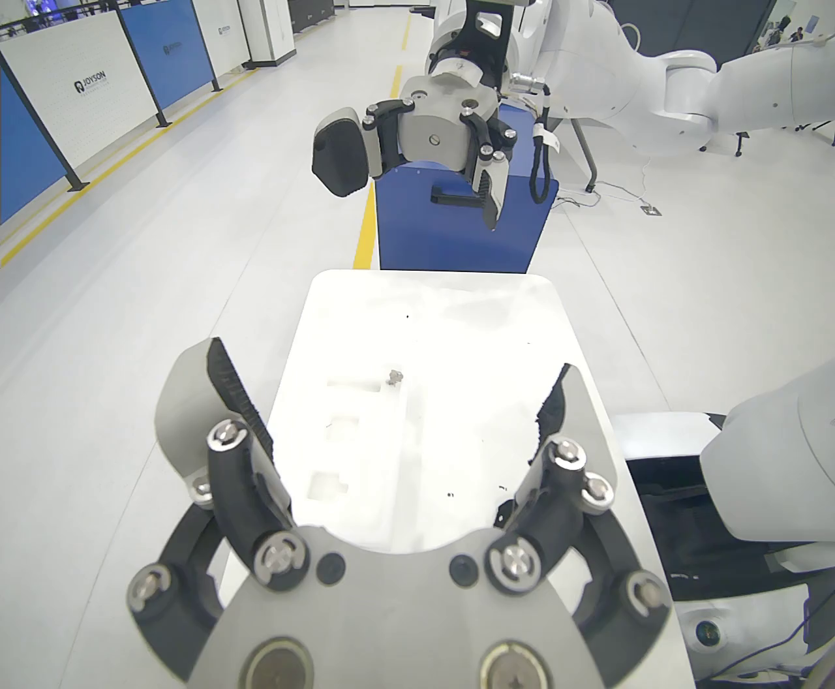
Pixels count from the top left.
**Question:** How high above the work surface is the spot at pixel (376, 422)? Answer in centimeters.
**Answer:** 3.2

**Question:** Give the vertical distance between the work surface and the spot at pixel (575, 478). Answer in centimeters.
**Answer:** 42.0

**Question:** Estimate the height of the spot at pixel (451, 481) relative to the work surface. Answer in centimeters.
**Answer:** 0.0

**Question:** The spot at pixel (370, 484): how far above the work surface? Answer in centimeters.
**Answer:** 3.5

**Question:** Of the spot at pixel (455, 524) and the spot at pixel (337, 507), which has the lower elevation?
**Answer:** spot at pixel (455, 524)

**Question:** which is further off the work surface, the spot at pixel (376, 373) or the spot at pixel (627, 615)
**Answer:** spot at pixel (627, 615)

